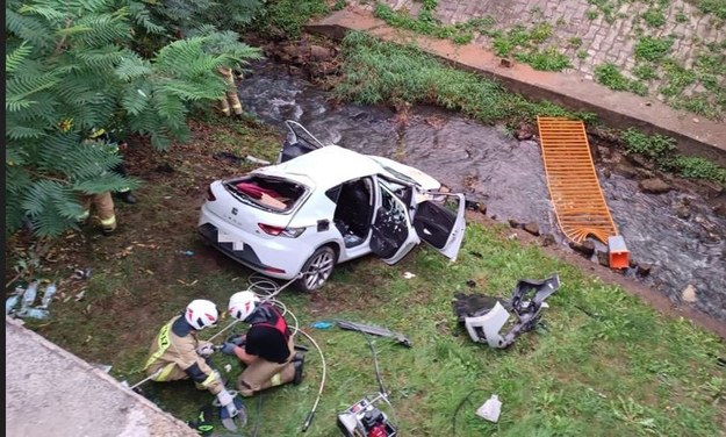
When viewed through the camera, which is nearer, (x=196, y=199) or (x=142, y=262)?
(x=142, y=262)

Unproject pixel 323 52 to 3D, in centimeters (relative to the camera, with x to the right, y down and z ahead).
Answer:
(-85, -357, 1430)

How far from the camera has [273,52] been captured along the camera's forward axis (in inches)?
574

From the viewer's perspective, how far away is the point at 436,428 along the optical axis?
580cm

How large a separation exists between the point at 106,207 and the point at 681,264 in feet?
26.4

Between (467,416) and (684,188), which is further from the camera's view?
(684,188)

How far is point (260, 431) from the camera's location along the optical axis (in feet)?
18.1

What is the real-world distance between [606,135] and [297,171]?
7.39 metres

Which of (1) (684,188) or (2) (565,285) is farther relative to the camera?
(1) (684,188)

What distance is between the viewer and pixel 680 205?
1120cm

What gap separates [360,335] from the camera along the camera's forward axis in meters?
6.73

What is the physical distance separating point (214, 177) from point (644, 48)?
9439 mm

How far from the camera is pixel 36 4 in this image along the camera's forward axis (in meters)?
5.70

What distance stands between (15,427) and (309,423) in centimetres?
229

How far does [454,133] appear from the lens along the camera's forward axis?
12.6 m

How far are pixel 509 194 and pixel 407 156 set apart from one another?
1958 millimetres

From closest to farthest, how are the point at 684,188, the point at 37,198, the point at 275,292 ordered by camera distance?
the point at 37,198, the point at 275,292, the point at 684,188

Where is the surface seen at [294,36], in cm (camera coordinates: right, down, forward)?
(-154, -409, 1492)

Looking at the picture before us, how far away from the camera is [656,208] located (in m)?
11.1

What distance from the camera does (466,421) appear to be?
5.90 metres

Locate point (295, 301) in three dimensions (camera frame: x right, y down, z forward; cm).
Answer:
(-73, 90, 718)

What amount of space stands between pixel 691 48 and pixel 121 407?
13.3 metres

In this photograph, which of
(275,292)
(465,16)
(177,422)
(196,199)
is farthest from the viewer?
(465,16)
